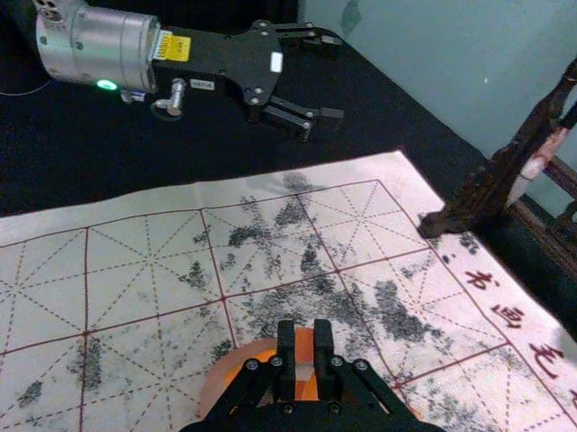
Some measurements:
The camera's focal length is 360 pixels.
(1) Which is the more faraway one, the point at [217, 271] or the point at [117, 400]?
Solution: the point at [217, 271]
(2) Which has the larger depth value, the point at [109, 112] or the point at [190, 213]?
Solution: the point at [109, 112]
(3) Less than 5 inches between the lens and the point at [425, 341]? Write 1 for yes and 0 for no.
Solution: 0
